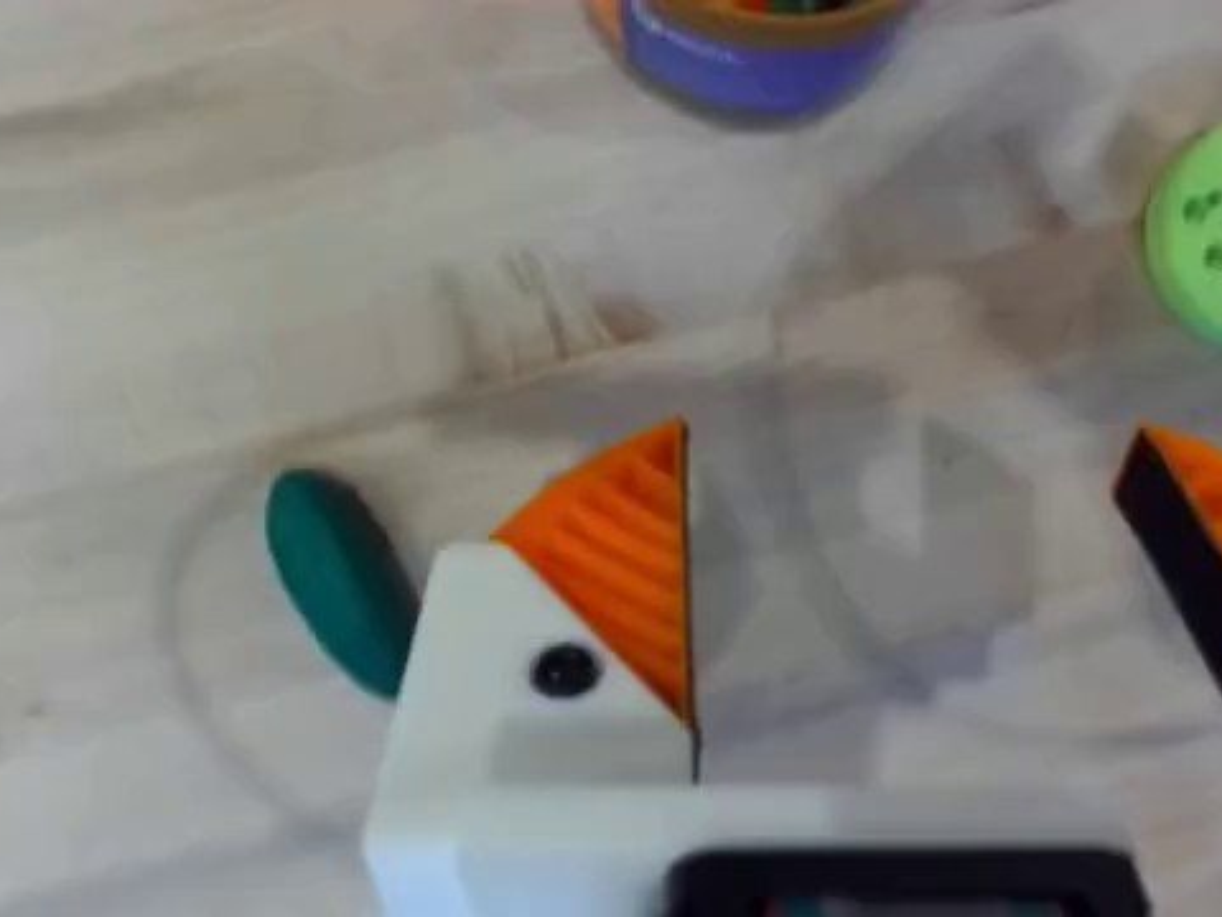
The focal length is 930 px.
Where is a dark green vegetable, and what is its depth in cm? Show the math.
Location: (342, 579)
Edge pixels: (296, 607), (396, 552)
Span in the image = sqrt((396 - 296)**2 + (607 - 552)**2) = 114 px
True span ~ 3.8 cm
Distance = focal length * true span / span in the image = 930 * 3.8 / 114 = 31.0 cm
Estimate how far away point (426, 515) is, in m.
0.346
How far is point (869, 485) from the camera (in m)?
0.359
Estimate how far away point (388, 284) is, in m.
0.358
